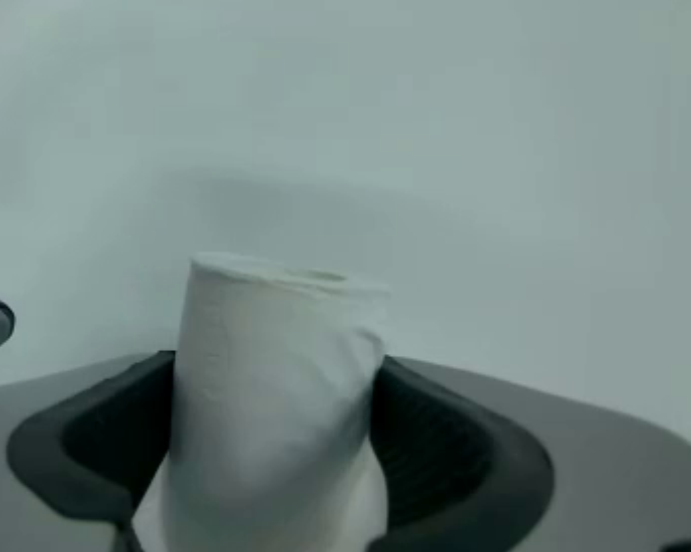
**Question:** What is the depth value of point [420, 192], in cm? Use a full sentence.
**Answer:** Seen from the camera, point [420, 192] lies at a depth of 18.8 cm.

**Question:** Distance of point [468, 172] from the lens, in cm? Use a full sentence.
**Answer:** From the lens, point [468, 172] is about 18.9 cm away.

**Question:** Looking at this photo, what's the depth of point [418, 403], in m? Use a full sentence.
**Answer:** The distance between the lens and point [418, 403] is 0.074 m.

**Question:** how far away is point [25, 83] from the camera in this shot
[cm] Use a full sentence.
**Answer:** From the lens, point [25, 83] is about 21.6 cm away.

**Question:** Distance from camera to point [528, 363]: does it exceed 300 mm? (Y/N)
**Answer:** N

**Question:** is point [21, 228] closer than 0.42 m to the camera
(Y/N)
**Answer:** Y

